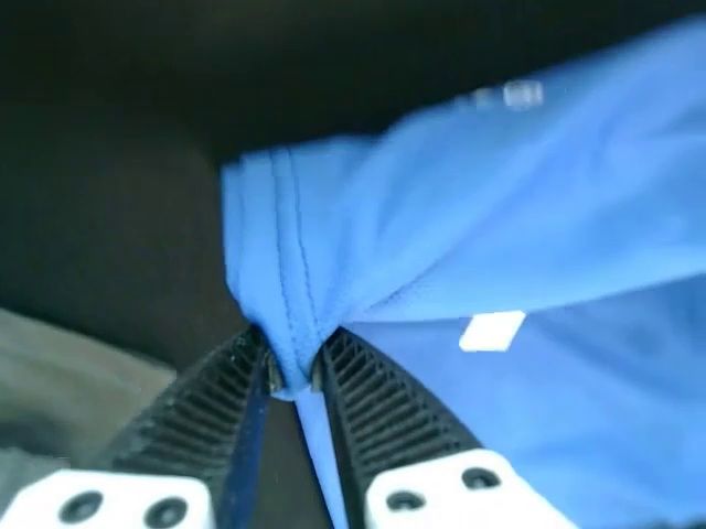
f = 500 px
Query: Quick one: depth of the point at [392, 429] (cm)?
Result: 9.1 centimetres
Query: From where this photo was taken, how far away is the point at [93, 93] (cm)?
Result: 19.0 centimetres
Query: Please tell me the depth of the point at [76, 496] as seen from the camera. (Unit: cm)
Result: 7.1 centimetres
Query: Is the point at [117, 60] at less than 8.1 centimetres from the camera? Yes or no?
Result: no
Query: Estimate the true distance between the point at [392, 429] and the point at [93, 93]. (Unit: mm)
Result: 173 millimetres
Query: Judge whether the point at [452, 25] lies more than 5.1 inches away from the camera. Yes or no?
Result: yes
